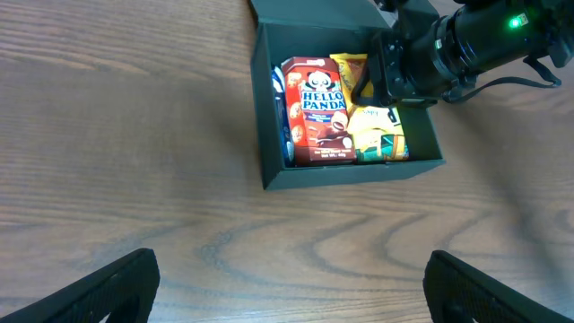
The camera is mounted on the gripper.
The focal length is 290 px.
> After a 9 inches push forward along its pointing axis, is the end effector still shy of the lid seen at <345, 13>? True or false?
true
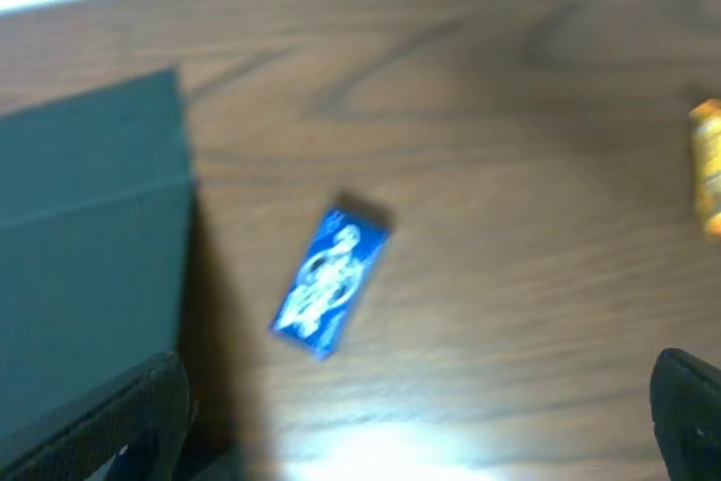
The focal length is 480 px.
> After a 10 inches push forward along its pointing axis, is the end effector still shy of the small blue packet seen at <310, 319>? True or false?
false
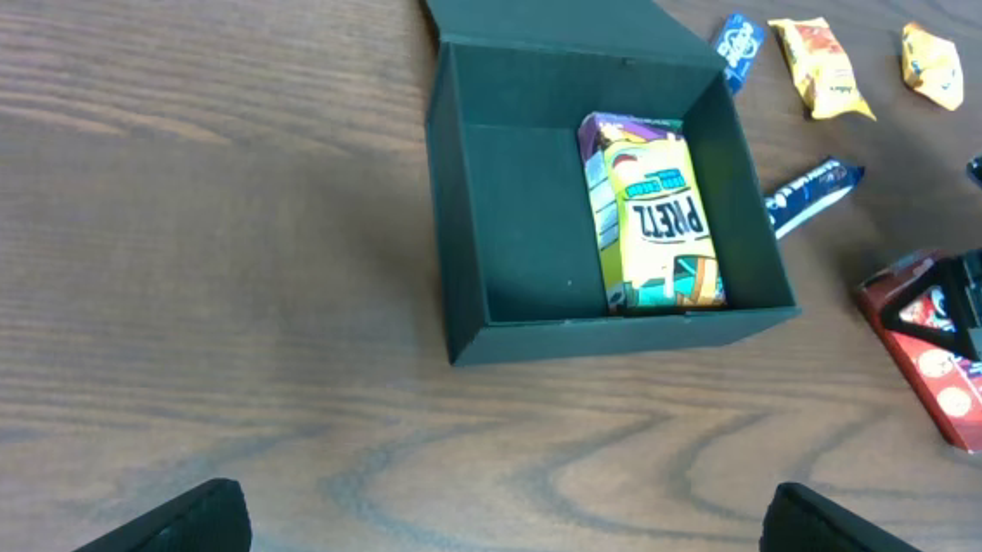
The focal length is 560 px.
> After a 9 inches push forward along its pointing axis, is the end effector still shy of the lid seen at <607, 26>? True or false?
true
